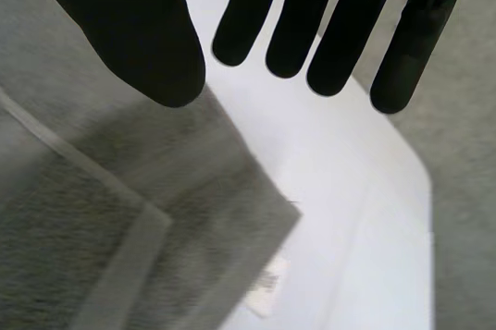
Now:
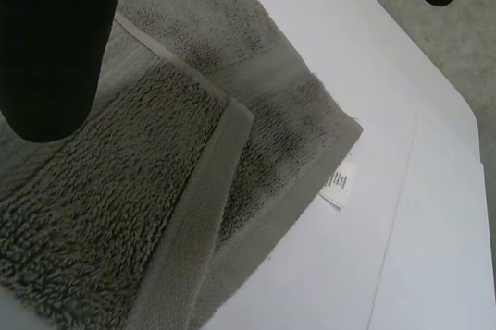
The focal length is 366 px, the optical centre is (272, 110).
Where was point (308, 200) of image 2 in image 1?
[228, 314]
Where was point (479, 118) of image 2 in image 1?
[432, 177]
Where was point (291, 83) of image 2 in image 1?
[224, 170]
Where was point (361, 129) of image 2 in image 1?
[300, 215]
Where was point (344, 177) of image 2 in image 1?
[275, 276]
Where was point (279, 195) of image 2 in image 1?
[190, 316]
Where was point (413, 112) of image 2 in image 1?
[361, 183]
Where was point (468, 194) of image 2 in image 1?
[412, 274]
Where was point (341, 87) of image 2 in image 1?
[283, 165]
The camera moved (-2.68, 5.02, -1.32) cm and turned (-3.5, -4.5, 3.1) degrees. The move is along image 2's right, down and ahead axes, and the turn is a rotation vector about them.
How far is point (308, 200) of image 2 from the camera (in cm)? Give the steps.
In image 1: (228, 314)
Lens distortion: small
Corrected for the turn = (228, 314) rotated by (3.5, 4.5, -3.1) degrees = (268, 286)
Parallax in y = 286 - 200 = 86 px
Pixels from centre = 286 - 110 = 176 px
Depth = (focal length × move down - pixels from centre × move ahead) / parallax = (366 × 5.02 - 176 × (-1.32)) / 86 = (1837.32 - (-232.32)) / 86 = 2069.64 / 86 = 24.1 cm
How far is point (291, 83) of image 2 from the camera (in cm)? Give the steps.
In image 1: (224, 170)
Lens distortion: small
Corrected for the turn = (224, 170) rotated by (3.5, 4.5, -3.1) degrees = (256, 149)
Parallax in y = 149 - 83 = 66 px
Pixels from centre = 149 - 110 = 39 px
Depth = (focal length × move down - pixels from centre × move ahead) / parallax = (366 × 5.02 - 39 × (-1.32)) / 66 = (1837.32 - (-51.48)) / 66 = 1888.8 / 66 = 28.6 cm
